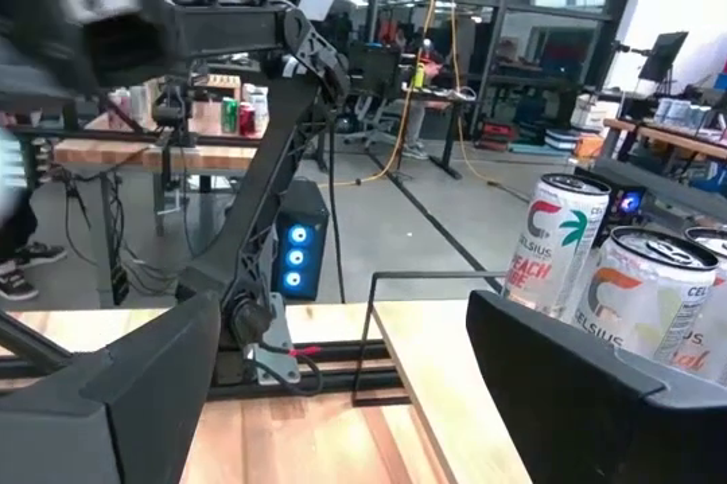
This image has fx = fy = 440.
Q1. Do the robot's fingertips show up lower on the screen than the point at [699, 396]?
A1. No.

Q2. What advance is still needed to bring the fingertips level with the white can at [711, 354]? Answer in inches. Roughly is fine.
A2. 5 inches.

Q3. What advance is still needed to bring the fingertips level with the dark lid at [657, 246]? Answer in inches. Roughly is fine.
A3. 6 inches.

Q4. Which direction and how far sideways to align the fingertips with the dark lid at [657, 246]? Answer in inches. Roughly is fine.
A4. Right 8 inches.

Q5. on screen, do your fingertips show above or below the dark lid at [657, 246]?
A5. Below.

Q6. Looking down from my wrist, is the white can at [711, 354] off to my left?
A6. No.

